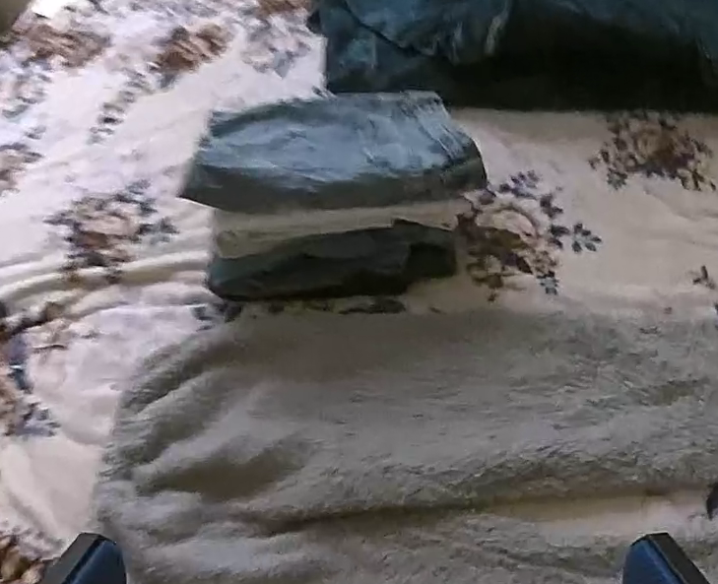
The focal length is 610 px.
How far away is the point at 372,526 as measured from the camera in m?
0.546

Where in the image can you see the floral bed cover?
[25, 243]

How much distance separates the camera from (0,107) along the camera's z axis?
105.8 cm

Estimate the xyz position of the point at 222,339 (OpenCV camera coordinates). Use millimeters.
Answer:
(-156, 52, 678)

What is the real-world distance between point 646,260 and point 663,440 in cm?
24.2

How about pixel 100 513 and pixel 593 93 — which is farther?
pixel 593 93

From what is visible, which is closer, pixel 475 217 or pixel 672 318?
pixel 672 318

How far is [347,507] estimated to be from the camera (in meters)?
0.551

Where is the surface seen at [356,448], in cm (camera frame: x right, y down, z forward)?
(-0.3, 15.6, 58.9)

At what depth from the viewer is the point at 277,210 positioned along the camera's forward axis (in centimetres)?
59.0

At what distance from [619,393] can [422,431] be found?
218mm

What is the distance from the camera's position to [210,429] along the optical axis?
0.616 meters

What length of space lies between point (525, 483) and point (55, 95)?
3.513ft

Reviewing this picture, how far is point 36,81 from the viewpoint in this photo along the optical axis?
3.571 ft

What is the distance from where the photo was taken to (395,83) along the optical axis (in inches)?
35.29

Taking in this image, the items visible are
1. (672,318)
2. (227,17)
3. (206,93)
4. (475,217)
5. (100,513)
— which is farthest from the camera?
(227,17)

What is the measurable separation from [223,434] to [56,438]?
21.2 cm

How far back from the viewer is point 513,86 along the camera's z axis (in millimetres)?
848
